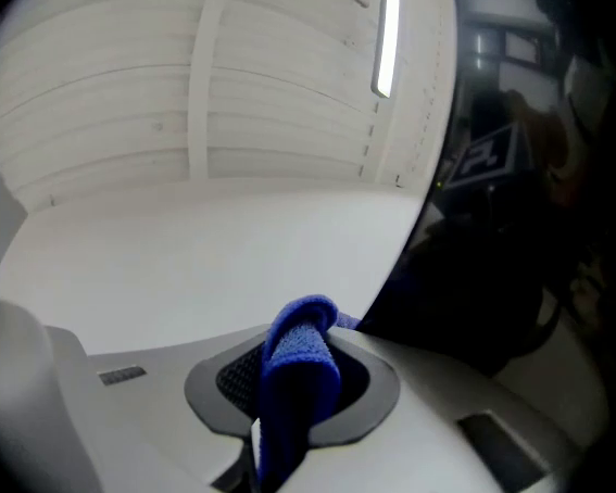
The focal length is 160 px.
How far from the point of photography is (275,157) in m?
1.141

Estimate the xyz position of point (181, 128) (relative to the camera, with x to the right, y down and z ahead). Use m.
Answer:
(-0.749, -0.701, 0.681)

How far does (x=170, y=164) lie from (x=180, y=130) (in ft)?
0.726

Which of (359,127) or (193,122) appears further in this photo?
(359,127)

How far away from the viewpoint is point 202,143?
0.765 meters

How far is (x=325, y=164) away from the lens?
1431 mm

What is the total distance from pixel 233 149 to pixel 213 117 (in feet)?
0.797

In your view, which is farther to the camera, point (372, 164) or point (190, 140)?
point (372, 164)

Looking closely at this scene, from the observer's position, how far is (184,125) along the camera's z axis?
0.678 metres

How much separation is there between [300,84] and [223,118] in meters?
0.611

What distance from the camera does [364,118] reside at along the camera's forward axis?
1.323 meters

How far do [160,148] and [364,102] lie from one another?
172.8cm

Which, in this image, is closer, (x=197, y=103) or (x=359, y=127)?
(x=197, y=103)

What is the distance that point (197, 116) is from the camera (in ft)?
2.159

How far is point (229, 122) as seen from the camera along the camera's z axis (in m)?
0.813

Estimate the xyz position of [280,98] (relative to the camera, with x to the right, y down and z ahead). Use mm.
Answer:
(-175, -1022, 873)

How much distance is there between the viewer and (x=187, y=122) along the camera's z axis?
0.677 meters

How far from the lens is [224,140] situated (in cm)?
86.8

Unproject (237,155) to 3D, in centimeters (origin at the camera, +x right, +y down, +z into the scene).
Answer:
(-48.6, -62.7, 97.9)

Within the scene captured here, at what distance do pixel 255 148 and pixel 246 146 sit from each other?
0.073m

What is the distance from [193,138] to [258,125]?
17.06 inches
